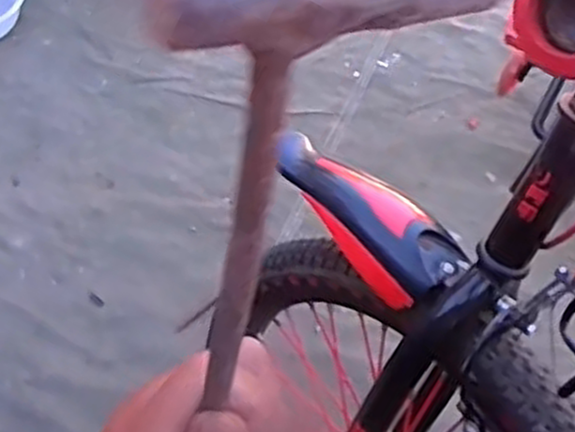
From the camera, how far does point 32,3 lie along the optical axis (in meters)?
1.624

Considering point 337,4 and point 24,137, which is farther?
point 24,137

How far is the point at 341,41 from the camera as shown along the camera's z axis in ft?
4.910

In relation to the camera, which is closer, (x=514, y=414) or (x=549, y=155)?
(x=549, y=155)

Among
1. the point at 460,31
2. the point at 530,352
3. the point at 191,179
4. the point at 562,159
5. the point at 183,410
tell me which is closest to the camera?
the point at 183,410

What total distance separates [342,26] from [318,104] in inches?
49.61

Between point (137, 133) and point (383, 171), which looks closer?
point (383, 171)

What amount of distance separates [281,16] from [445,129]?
4.279 feet

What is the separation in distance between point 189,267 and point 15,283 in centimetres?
28.4

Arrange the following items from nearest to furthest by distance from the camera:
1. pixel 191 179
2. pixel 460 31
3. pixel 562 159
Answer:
pixel 562 159 < pixel 191 179 < pixel 460 31

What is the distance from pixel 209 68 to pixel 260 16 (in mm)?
1389

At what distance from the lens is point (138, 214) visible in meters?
1.364

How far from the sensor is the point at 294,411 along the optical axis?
2.938ft

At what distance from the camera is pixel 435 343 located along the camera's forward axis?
0.589m

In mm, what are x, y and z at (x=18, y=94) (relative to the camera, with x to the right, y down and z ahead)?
(-597, -268, 1586)

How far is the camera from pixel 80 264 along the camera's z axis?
1.298 metres

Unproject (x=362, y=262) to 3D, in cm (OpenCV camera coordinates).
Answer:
(6.2, 3.8, 65.8)

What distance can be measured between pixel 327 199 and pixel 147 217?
29.14 inches

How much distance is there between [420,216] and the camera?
638 mm

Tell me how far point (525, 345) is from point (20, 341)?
0.798 meters

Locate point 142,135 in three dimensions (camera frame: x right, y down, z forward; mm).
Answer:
(-306, -168, 1539)

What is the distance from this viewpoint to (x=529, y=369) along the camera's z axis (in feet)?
1.899

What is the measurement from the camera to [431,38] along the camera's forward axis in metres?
1.477
